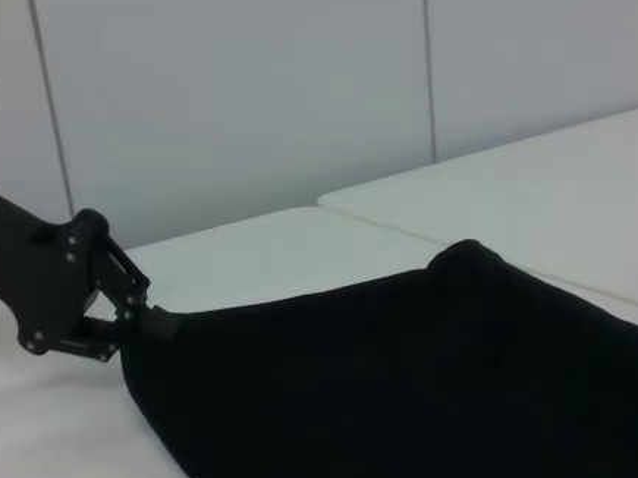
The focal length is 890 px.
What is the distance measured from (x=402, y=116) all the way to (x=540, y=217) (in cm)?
26.5

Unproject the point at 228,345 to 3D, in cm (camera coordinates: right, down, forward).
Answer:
(-5.3, 6.2, 51.9)

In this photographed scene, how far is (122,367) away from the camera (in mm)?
517

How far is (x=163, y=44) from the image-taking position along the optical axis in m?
0.82

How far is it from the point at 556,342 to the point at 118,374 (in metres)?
0.25

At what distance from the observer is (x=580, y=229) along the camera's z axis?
70.5 centimetres

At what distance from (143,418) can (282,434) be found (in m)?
0.09

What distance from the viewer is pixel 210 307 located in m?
0.63

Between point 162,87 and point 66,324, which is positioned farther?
point 162,87

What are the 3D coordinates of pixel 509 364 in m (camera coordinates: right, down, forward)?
(0.100, 0.066, 0.479)

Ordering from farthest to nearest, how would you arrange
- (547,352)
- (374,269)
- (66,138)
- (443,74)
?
(443,74), (66,138), (374,269), (547,352)

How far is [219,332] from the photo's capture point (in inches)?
20.92

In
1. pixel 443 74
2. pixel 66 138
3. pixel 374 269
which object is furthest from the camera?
pixel 443 74

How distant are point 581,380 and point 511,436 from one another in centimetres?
6.7

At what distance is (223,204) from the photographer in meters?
0.89

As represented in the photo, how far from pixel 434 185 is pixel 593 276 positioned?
0.29 m

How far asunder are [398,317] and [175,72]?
39.8 centimetres

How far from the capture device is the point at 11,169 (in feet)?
2.55

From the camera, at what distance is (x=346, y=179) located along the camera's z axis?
3.108 feet

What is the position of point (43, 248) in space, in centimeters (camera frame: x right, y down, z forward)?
(-15.1, 0.5, 48.0)

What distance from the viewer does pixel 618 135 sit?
995mm

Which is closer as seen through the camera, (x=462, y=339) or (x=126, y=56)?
(x=462, y=339)
